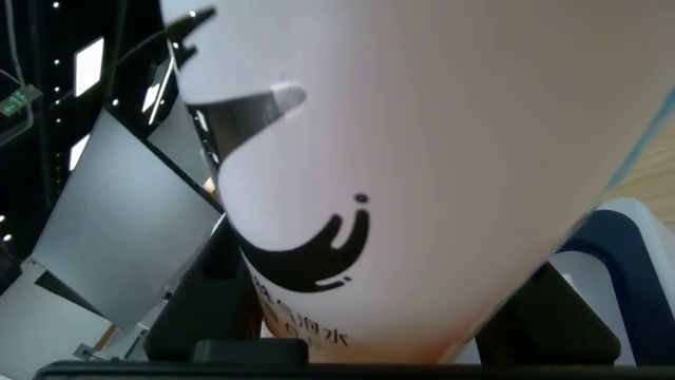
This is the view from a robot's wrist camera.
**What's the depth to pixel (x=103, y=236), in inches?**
The estimated depth of pixel (x=103, y=236) from the camera is 27.9 in.

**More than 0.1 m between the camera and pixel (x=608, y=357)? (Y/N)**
N

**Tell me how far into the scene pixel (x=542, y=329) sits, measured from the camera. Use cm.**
Looking through the camera, pixel (x=542, y=329) is about 7.0 cm away.

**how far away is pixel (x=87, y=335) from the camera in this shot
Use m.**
Looking through the camera, pixel (x=87, y=335) is about 4.146 m away.

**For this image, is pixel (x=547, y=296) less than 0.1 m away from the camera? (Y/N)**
Y

